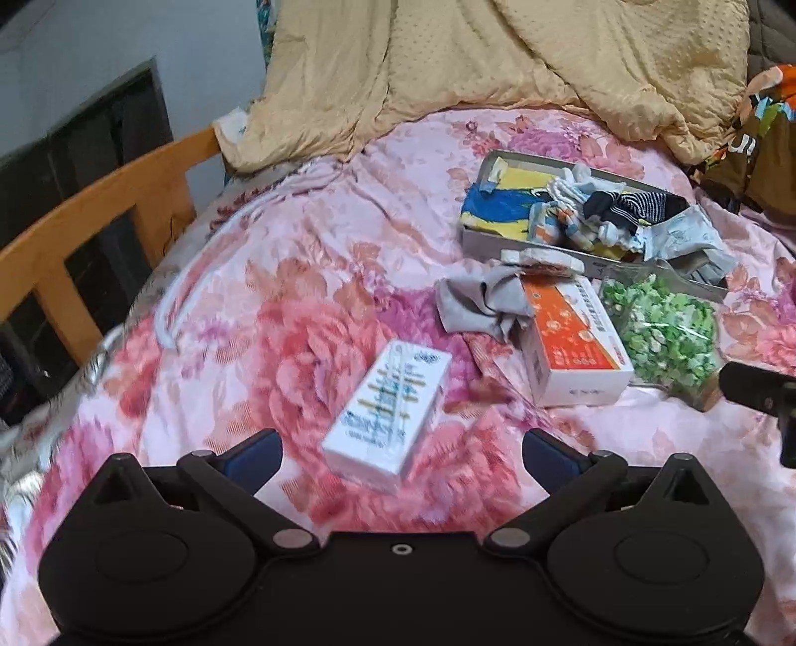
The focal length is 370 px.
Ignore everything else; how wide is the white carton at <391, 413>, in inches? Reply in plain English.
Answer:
The width of the white carton at <391, 413> is 2.1in.
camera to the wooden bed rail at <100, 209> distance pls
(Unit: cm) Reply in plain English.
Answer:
In camera coordinates, the wooden bed rail at <100, 209> has a depth of 31.4cm.
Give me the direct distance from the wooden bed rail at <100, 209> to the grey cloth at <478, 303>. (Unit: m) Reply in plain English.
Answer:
The grey cloth at <478, 303> lies at a distance from the wooden bed rail at <100, 209> of about 0.447m.
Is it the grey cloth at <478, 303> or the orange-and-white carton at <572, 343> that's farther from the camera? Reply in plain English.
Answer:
Between the grey cloth at <478, 303> and the orange-and-white carton at <572, 343>, the one lying at greater depth is the grey cloth.
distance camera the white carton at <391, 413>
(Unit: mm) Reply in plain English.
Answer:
From the viewpoint of this photo, the white carton at <391, 413> is 242mm away.
